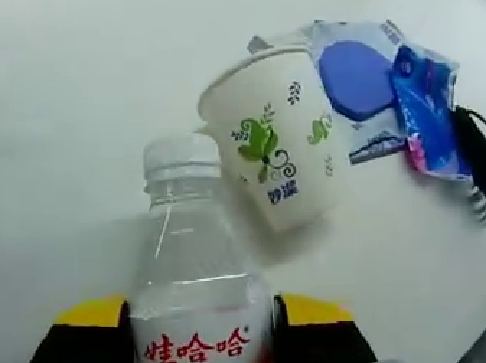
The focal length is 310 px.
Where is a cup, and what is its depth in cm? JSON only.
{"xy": [266, 108], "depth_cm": 14.0}
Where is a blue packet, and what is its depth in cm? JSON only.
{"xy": [421, 75], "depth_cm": 23.4}
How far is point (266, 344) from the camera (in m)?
0.086
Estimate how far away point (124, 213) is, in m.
0.170
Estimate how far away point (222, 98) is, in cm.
15.0
